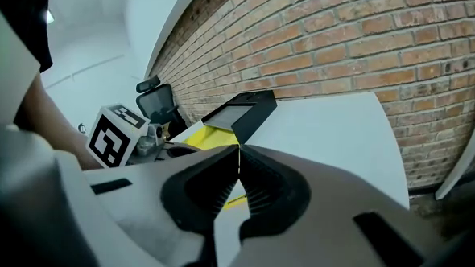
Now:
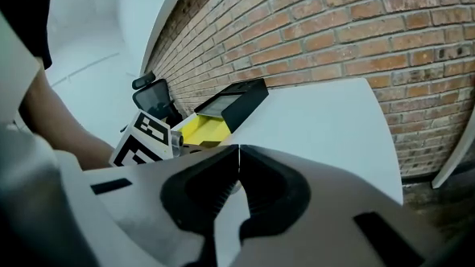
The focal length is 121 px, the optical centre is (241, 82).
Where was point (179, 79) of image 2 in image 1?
[185, 85]
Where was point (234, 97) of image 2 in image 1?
[243, 109]
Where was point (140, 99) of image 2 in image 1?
[143, 102]
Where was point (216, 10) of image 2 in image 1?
[226, 18]
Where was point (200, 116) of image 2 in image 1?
[207, 126]
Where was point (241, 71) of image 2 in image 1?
[249, 81]
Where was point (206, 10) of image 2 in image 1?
[215, 19]
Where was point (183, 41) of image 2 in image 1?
[191, 48]
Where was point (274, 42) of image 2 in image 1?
[284, 54]
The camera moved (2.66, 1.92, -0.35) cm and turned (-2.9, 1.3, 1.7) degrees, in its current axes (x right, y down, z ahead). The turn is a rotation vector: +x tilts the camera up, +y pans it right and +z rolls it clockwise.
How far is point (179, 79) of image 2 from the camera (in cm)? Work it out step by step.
In image 1: (185, 85)
Lens distortion: small
Corrected for the turn = (185, 85) rotated by (2.9, -1.3, -1.7) degrees = (182, 81)
Shift in x = 182 − 179 = 3 px, too small to triangulate
Estimated depth ≈ 114.1 cm
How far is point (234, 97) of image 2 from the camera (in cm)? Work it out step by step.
In image 1: (243, 109)
Lens distortion: small
Corrected for the turn = (243, 109) rotated by (2.9, -1.3, -1.7) degrees = (241, 103)
Shift in x = 241 − 234 = 7 px, too small to triangulate
Estimated depth ≈ 46.9 cm
